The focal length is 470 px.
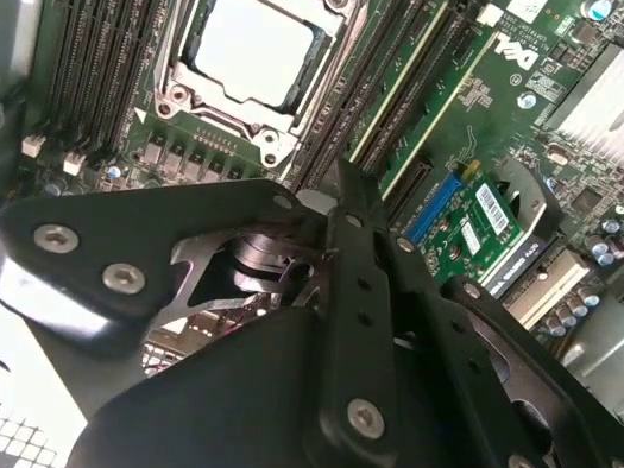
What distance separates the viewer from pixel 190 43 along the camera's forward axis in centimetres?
20.4

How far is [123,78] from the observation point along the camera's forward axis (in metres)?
0.217

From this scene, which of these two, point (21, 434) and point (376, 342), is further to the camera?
point (21, 434)

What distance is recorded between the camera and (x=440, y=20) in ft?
0.628

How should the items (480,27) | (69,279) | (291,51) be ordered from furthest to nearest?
1. (291,51)
2. (480,27)
3. (69,279)

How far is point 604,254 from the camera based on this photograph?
247mm

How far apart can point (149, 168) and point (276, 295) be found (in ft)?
0.510

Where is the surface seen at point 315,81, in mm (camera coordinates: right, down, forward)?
(2, -69, 210)

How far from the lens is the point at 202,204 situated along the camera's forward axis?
0.333 feet

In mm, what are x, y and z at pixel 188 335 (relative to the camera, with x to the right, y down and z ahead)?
(-72, 59, 277)

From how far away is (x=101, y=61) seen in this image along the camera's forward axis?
21.4cm

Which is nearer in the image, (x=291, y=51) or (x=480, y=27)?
(x=480, y=27)

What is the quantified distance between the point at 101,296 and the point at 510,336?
0.293 ft

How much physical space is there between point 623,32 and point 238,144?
7.06 inches

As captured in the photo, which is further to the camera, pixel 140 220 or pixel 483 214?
pixel 483 214

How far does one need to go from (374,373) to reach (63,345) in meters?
0.048

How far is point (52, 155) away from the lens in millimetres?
228

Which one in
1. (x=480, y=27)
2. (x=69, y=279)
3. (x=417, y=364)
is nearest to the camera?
(x=69, y=279)

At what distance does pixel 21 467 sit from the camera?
193 millimetres

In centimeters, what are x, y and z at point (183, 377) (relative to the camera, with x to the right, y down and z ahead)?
(-1.9, 2.1, 6.9)

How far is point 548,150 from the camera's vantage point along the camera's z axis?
0.737 ft

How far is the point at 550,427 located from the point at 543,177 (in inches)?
6.40

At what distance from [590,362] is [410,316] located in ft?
0.718
